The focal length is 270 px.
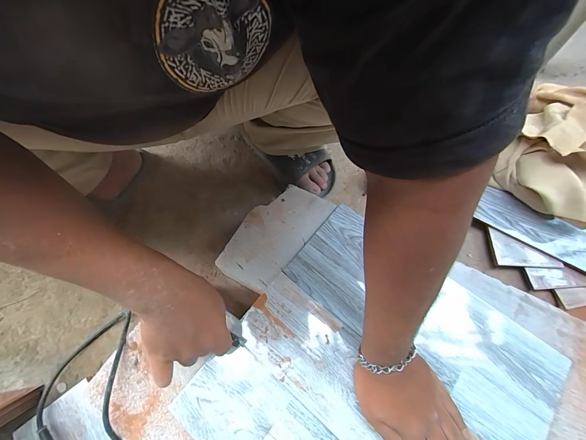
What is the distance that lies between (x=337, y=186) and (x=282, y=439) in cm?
45.3

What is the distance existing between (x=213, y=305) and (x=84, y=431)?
1.080ft

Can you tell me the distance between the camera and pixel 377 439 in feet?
1.123

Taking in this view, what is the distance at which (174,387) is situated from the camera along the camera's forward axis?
0.376 metres

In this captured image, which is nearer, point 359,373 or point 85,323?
point 359,373

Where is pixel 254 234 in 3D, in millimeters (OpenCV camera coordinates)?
(-67, 24, 473)

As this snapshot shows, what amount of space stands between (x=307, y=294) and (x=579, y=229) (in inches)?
19.92

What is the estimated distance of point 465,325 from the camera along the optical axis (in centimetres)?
40.6

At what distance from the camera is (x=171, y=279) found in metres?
0.275

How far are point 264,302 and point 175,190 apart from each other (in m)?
0.341

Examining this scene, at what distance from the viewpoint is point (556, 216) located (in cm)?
49.0

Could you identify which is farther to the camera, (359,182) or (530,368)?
(359,182)

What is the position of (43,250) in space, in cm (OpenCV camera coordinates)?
(-20.5, 2.5, 22.4)

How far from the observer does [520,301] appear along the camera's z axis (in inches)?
17.05

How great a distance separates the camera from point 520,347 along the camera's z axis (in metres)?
0.399

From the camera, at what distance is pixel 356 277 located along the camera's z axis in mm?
430

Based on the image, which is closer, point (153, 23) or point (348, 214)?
point (153, 23)

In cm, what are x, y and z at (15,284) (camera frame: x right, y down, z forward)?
(-51.9, 12.1, 50.7)

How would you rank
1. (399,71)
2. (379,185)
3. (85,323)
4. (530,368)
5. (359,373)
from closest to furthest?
(399,71) < (379,185) < (359,373) < (530,368) < (85,323)

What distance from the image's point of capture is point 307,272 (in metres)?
0.436

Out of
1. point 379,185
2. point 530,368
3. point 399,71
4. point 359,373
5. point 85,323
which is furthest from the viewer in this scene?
point 85,323

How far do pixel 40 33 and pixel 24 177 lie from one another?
15.4 centimetres

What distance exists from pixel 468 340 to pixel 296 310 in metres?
0.256
